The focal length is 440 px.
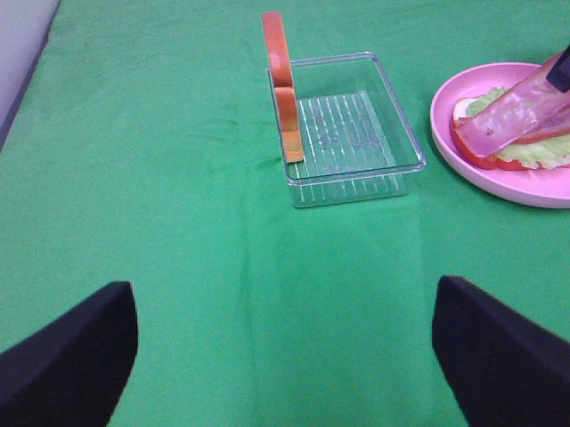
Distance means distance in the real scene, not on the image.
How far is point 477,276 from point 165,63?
481 mm

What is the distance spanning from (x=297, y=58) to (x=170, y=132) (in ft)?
0.690

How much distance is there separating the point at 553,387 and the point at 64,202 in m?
0.481

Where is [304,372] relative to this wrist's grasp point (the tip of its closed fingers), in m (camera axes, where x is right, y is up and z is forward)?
(0.016, -0.108, 0.224)

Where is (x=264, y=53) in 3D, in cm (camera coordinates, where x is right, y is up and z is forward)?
(-2.6, 19.8, 62.3)

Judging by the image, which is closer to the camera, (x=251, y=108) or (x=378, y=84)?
(x=378, y=84)

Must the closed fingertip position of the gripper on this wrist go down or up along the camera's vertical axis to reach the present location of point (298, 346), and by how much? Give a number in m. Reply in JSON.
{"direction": "down", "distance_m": 0.092}

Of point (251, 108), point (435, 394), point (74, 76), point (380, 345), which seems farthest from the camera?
point (74, 76)

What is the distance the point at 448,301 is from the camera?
11.0 centimetres

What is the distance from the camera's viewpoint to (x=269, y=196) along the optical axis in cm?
45.8

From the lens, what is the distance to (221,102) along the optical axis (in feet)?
1.836

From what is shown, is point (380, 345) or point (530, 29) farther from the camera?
point (530, 29)

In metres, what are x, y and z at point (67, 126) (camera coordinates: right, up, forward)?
(-0.265, 0.083, 0.544)

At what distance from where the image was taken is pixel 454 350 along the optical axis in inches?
4.27

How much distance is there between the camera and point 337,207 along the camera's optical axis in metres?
0.445

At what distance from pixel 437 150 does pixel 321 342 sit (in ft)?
0.834

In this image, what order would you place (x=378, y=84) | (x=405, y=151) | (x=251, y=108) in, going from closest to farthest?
(x=405, y=151) → (x=378, y=84) → (x=251, y=108)

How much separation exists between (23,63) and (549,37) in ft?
2.409

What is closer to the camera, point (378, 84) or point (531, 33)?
point (378, 84)

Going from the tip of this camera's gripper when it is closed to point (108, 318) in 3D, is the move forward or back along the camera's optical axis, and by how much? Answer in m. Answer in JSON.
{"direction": "back", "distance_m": 0.019}

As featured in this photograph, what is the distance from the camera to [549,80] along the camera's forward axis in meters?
0.388

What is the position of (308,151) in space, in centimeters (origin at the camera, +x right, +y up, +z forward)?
(2.9, 4.8, 49.7)

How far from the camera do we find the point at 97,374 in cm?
9.8

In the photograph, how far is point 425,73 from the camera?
575 mm

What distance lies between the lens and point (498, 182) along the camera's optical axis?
16.47 inches

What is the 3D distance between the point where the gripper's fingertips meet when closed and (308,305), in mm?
268

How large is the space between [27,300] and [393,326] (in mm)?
321
